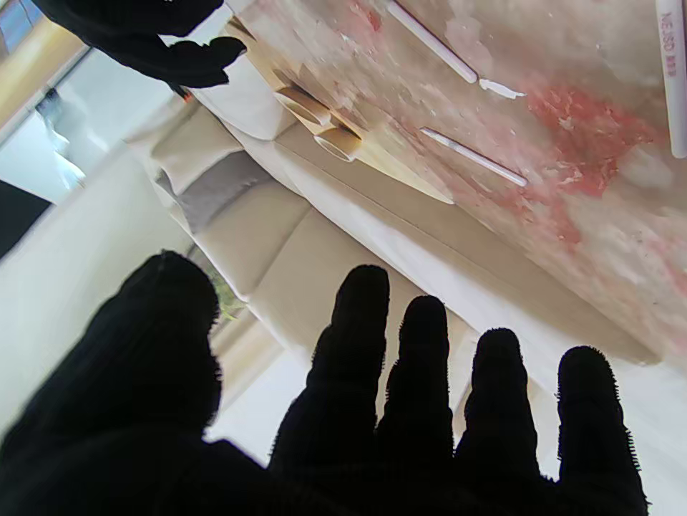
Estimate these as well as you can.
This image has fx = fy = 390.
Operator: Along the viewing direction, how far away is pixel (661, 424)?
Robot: 16.3 inches
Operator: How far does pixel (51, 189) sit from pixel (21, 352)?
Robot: 112.9 inches
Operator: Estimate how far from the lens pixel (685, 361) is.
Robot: 14.8 inches
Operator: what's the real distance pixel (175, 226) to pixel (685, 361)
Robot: 35.7 inches
